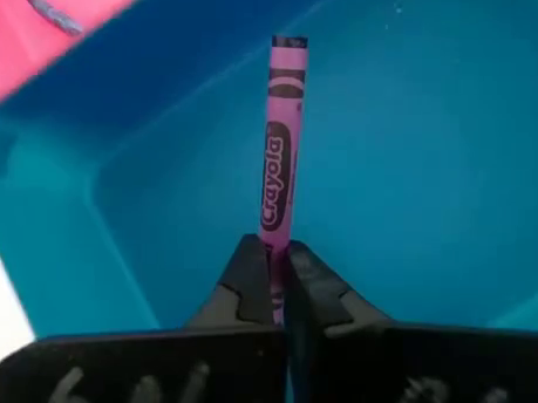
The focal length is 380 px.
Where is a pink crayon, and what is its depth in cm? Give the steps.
Position in the image: (287, 46)
Opposite edges: (270, 273), (290, 38)
Span in the image = sqrt((290 - 270)^2 + (273 - 38)^2) = 236 px
Physical span: about 5.6 cm
Distance = focal length * physical span / span in the image = 380 * 5.6 / 236 = 9.0 cm
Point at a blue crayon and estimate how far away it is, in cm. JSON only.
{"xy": [45, 9], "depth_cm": 23.9}
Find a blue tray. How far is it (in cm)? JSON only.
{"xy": [451, 203], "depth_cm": 17.1}
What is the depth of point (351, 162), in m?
0.19
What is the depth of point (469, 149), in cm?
17.4
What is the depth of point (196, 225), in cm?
19.9
